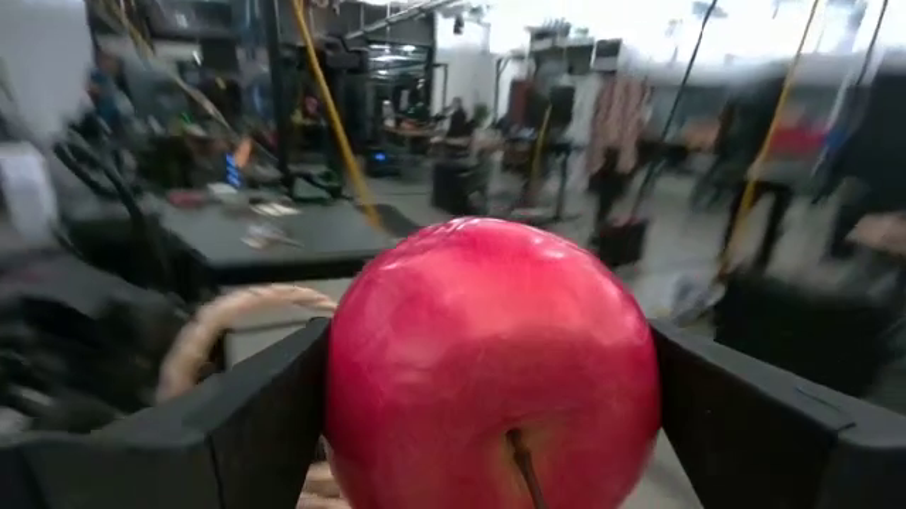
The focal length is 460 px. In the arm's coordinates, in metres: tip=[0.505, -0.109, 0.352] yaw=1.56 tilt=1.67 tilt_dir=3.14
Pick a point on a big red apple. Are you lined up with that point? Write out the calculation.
Big red apple: at (493, 359)
Spot straight below the gripper: (493, 334)
Gap right in the image ~ -0.003 m
Gap up in the image ~ -0.029 m
Image right, in the arm's axes = (cos(yaw), sin(yaw)) = (cos(1.56), sin(1.56)) = (0.011, 1.000)
Image up, in the arm's axes = (-sin(yaw), cos(yaw)) = (-1.000, 0.011)
Move = gap right * image right + gap up * image up = -0.003 * (0.011, 1.000) + (-0.029) * (-1.000, 0.011) = (0.029, -0.003) m
Target = tip + move = (0.505, -0.109) + (0.029, -0.003) = (0.534, -0.112) m
Length of the move = sqrt(0.029**2 + (-0.003)**2) = 0.029 m
Lined up (within 0.02 m)? 0.029 >= 0.02, so no
